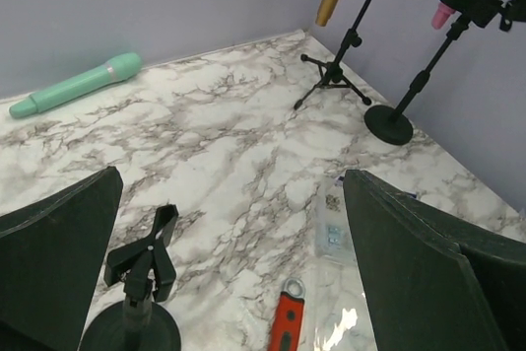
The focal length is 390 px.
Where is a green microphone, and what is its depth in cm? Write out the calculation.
Location: (122, 67)
Endpoints: (12, 116), (140, 59)
Apparent span = sqrt((140 - 12)^2 + (116 - 59)^2) = 140 px
Physical span: about 23.3 cm
Distance from the camera = focal length * physical span / apparent span = 390 * 23.3 / 140 = 64.9 cm
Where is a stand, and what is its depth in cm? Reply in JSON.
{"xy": [133, 331], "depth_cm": 36.0}
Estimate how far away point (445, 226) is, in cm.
8.9
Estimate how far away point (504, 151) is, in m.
0.79
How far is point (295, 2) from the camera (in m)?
0.95
